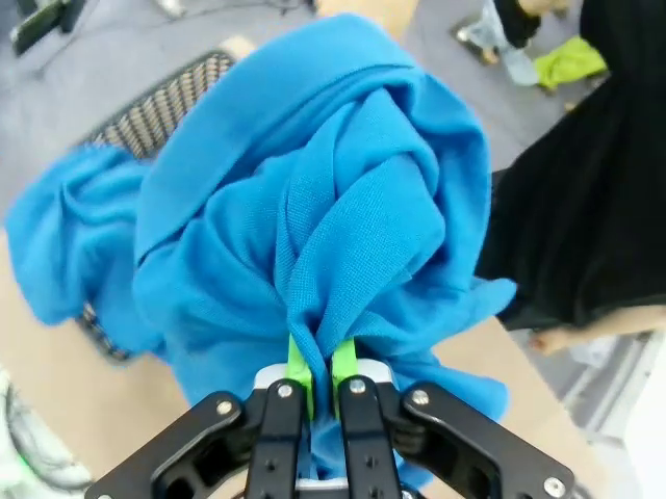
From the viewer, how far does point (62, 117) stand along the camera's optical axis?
1.192 metres

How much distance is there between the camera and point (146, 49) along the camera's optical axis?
1308 millimetres

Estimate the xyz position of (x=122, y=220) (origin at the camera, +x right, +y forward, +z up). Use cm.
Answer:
(-18.0, 29.0, 3.3)

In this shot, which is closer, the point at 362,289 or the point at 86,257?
the point at 362,289

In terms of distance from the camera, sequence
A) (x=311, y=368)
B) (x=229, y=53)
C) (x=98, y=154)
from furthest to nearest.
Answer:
(x=229, y=53), (x=98, y=154), (x=311, y=368)

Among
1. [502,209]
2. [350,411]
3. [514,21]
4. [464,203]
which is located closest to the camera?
[350,411]

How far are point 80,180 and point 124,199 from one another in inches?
2.23

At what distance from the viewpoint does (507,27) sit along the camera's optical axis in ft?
4.665

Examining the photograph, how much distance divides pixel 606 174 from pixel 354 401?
487 millimetres

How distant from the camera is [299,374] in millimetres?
110

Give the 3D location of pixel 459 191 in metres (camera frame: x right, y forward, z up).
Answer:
(0.050, 0.142, 0.026)

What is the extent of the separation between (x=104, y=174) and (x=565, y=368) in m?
2.096

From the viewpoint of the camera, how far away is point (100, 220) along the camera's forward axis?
11.23 inches

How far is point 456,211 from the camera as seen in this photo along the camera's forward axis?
0.141 metres

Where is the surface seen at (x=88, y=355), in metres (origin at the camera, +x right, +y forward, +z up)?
(-0.318, 0.413, -0.125)

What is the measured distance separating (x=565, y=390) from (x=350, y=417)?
6.906 ft

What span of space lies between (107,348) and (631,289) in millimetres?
652

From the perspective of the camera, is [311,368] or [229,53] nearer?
[311,368]

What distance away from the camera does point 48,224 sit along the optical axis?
28.6cm

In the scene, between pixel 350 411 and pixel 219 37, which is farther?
pixel 219 37

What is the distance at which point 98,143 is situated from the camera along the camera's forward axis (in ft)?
1.148

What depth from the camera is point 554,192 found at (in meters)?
0.493

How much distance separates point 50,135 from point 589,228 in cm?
173.1
